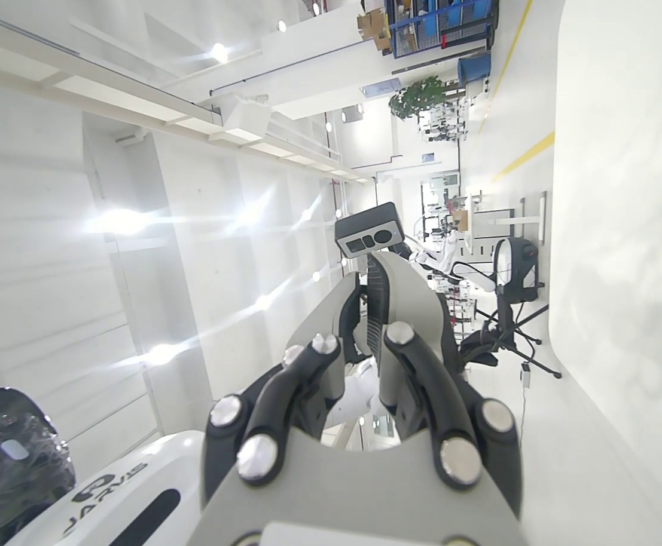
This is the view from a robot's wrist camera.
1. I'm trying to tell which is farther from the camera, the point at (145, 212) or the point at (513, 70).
The point at (145, 212).
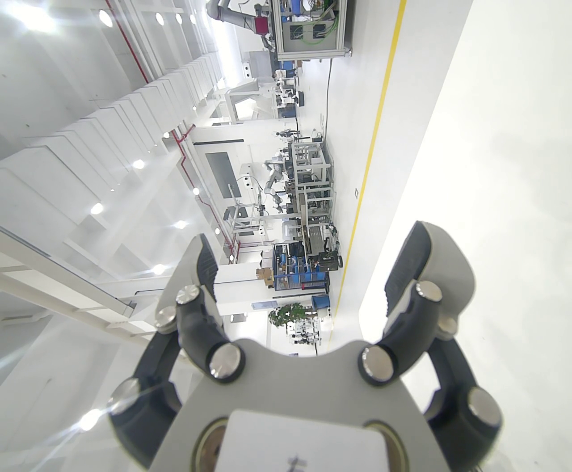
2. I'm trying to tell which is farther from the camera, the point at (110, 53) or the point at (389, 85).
The point at (110, 53).
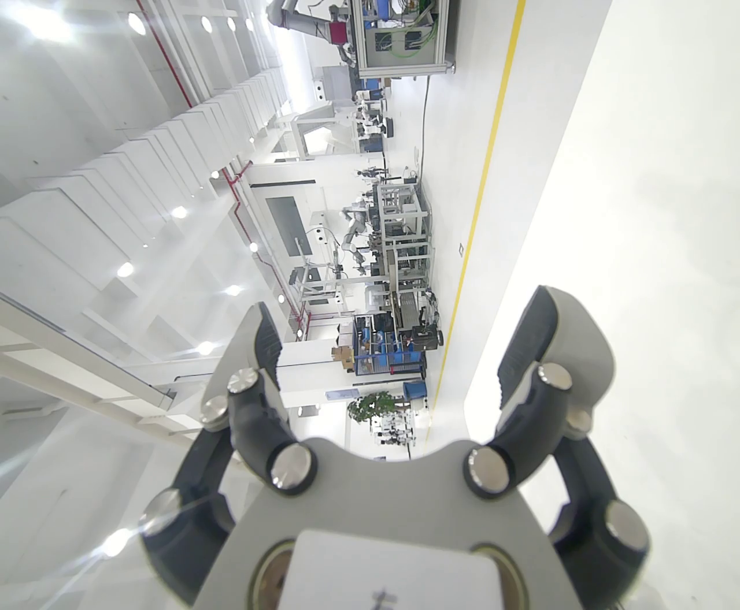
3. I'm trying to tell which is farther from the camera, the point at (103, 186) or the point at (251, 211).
The point at (251, 211).
